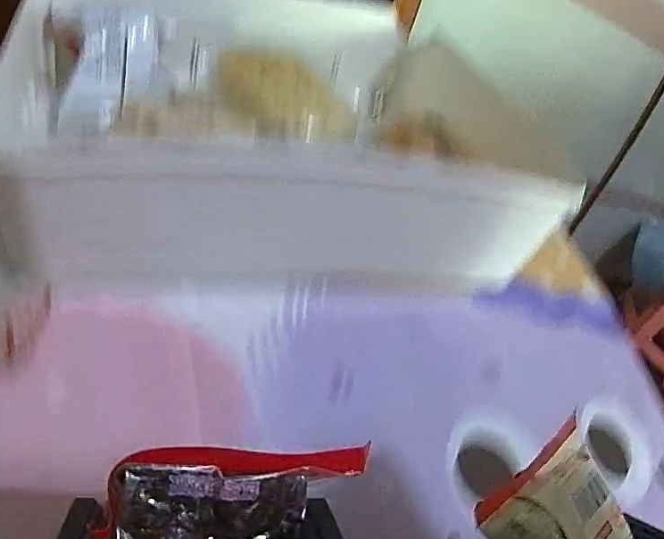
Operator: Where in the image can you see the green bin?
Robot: I can't see the green bin here.
Operator: Where along the depth axis is the white bin near column 285, row 209, counting from the camera?
Robot: The camera is 0.24 meters from the white bin near column 285, row 209.
Operator: Is it the case that the surface at column 449, row 410 lies farther from the camera than the surface at column 412, row 70? True or false?
Robot: False
Operator: Are the camera and the surface at column 529, row 251 separated by more than 0.77 meters? True or false?
Robot: False
